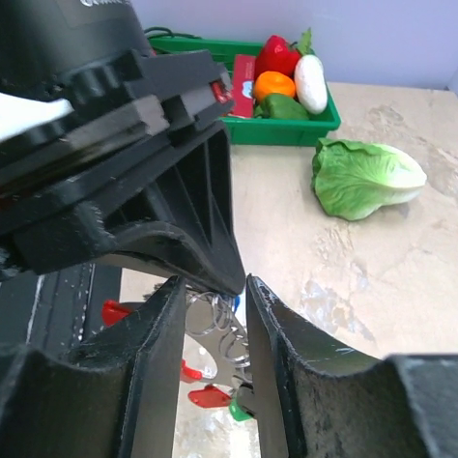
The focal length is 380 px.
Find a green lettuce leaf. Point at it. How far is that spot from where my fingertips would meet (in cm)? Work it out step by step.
Where the fingertips would meet: at (214, 283), depth ~ 14.9 cm
Green lettuce leaf: at (359, 178), depth ~ 57.0 cm
Forward = object depth - fingertip depth = 57.0 - 14.9 = 42.1 cm
Right of the fingertips ~ 21.5 cm
Down from the fingertips ~ -10.7 cm
Distance = sqrt(forward**2 + right**2 + down**2) = sqrt(42.1**2 + 21.5**2 + (-10.7)**2) = 48.5 cm
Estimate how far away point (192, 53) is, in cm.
11.5
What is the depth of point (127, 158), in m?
0.092
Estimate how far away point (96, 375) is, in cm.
4.3
